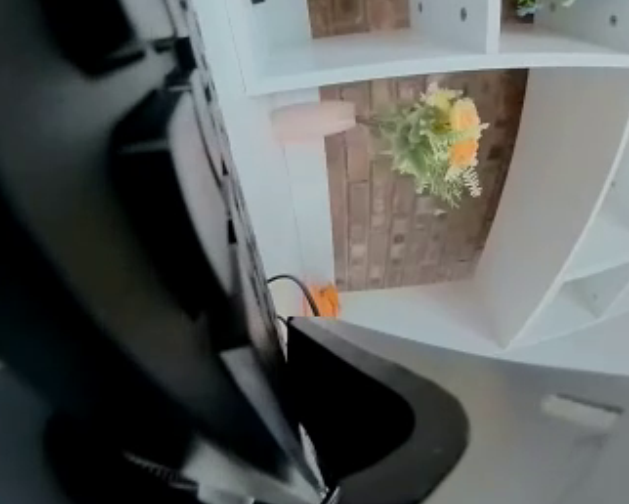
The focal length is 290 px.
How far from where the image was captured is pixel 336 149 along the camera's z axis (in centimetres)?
65.0

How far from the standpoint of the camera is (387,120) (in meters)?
0.382

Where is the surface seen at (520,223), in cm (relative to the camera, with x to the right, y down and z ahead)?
(46.7, -4.3, 62.1)

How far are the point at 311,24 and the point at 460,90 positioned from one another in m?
0.349

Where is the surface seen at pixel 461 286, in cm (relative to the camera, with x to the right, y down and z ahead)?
(44.5, 11.5, 89.0)

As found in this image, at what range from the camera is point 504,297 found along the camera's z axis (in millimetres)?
729

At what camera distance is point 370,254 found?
3.054 ft

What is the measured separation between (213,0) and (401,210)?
0.715 meters

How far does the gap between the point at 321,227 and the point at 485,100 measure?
474 mm

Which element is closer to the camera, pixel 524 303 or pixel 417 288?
pixel 524 303

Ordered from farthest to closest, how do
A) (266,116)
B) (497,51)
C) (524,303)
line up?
(524,303) → (266,116) → (497,51)

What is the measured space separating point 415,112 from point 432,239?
618 mm

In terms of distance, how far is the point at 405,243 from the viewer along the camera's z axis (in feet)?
2.944

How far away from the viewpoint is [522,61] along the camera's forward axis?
0.773ft

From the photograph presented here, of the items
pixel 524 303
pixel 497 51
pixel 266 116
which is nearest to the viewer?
pixel 497 51

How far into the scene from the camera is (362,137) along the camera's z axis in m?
0.630

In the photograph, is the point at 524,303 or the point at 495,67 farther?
the point at 524,303

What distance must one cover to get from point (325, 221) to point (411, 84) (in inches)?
13.91

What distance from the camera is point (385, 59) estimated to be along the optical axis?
0.798 feet

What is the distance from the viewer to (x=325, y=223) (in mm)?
682

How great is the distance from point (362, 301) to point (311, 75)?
741 mm

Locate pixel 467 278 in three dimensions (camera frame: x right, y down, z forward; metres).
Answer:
(0.472, 0.094, 0.905)
